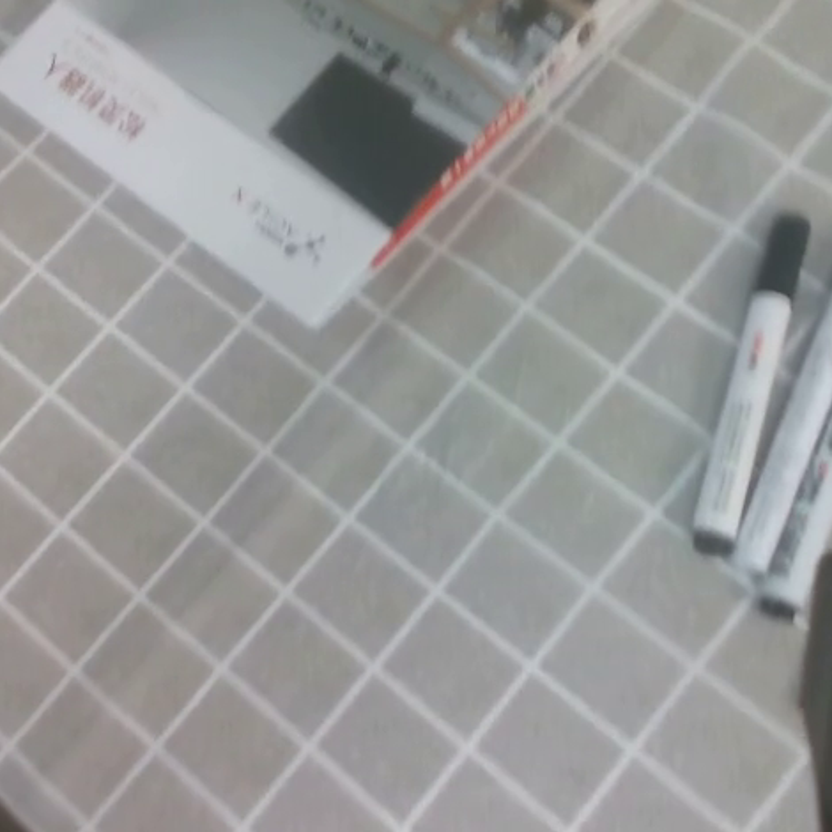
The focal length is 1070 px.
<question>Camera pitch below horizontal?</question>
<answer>Around 69 degrees.</answer>
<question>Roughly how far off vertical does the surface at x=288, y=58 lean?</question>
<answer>Around 89 degrees.</answer>
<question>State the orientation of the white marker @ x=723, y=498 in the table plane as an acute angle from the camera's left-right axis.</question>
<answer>Around 72 degrees.</answer>
